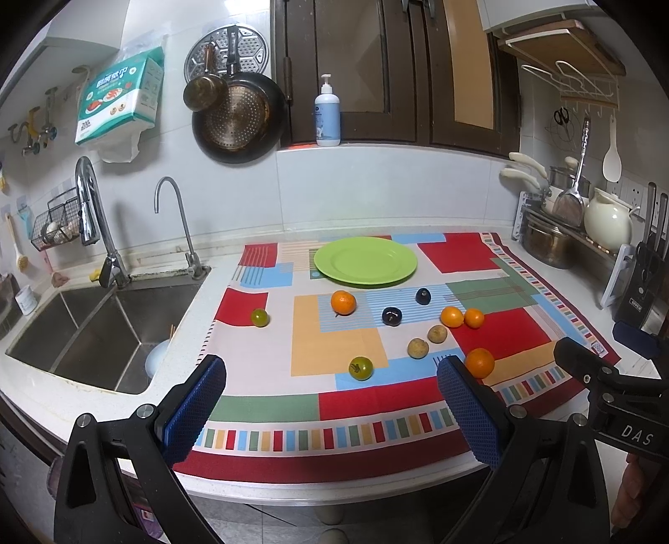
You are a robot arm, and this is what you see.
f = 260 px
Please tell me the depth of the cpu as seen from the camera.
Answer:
I can't see the cpu here.
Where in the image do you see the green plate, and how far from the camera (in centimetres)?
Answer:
366,261, 55.1 centimetres
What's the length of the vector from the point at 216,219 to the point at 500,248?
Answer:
roughly 77.4 centimetres
